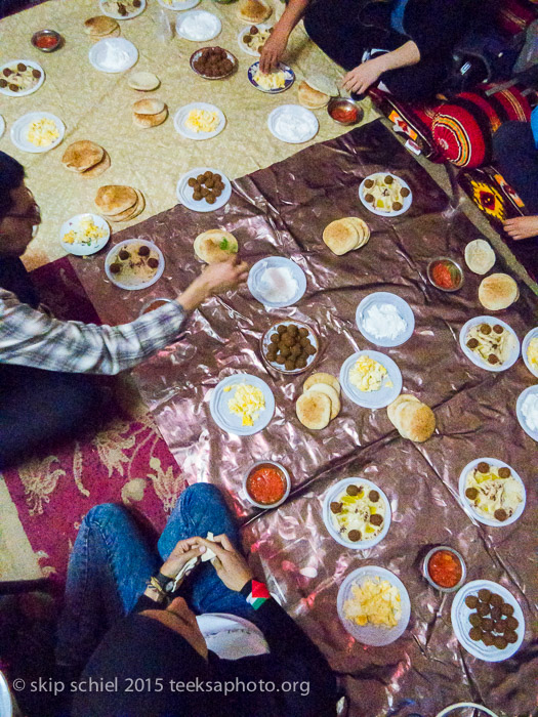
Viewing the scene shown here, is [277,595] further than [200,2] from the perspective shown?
No

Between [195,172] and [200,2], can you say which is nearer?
[195,172]

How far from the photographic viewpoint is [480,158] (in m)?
2.96

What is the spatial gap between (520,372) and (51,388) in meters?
2.53

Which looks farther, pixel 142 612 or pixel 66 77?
pixel 66 77

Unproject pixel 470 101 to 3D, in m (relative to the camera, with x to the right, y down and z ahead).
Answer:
(1.33, -1.69, 2.97)

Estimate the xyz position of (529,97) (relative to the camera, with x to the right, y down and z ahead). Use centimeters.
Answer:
(174, -174, 302)

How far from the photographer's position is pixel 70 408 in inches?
92.4

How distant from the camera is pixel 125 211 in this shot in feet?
9.16

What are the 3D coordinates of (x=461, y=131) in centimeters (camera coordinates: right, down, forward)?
(124, -146, 291)

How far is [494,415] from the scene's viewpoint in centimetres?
243

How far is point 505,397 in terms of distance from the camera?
247 centimetres

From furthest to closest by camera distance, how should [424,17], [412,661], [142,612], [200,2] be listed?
[200,2]
[424,17]
[412,661]
[142,612]

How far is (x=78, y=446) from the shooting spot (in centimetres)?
250

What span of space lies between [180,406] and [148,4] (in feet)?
10.8

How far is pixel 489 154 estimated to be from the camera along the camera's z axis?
9.81 ft

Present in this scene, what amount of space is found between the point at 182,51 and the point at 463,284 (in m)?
2.72

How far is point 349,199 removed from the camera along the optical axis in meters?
2.93

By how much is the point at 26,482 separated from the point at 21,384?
1.87 ft

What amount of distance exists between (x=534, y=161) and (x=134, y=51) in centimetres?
291

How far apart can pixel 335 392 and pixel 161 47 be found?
9.81 feet

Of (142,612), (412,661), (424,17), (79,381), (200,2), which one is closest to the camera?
(142,612)

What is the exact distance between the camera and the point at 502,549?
2.19 meters
